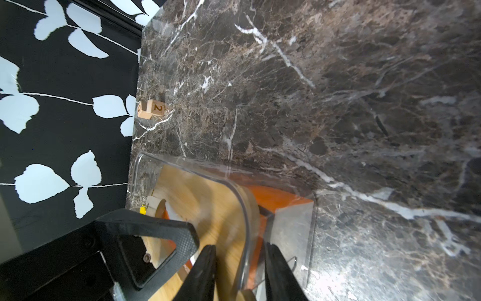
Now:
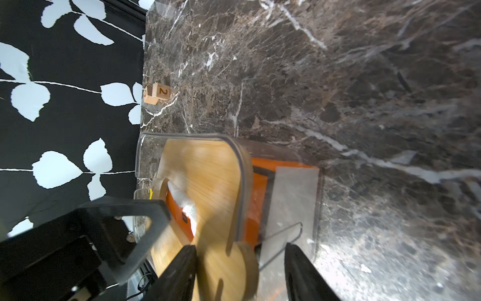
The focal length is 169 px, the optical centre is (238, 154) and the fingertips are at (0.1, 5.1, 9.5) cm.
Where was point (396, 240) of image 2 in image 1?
[378, 270]
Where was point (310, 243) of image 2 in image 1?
[304, 270]
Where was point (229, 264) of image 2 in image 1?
out of view
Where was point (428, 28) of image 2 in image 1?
[400, 82]
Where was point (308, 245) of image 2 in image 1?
[302, 271]
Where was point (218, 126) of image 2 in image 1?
[212, 147]
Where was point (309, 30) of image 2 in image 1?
[298, 68]
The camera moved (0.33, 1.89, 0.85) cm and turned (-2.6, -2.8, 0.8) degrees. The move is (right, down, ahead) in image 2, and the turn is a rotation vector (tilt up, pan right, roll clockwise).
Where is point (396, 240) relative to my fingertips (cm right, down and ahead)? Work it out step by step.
In image 1: (378, 270)
Lens distortion: small, but non-square pixels can throw off triangulation
Estimated depth ≈ 11.9 cm
Right of the camera ≈ 11.2 cm
Down from the camera ≈ 5.7 cm
Offset = (right, down, depth) − fingertips = (11.2, 5.7, 11.9) − (0.1, 5.1, 9.5) = (11.1, 0.6, 2.4) cm
Between the fingers? no
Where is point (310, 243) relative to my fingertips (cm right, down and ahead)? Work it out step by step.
In image 1: (304, 270)
Lens distortion: small, but non-square pixels can throw off triangulation
Estimated depth ≈ 15.7 cm
Right of the camera ≈ 6.8 cm
Down from the camera ≈ 7.7 cm
Offset = (right, down, depth) − fingertips = (6.8, 7.7, 15.7) − (0.1, 5.1, 9.5) = (6.7, 2.6, 6.2) cm
Between the fingers? no
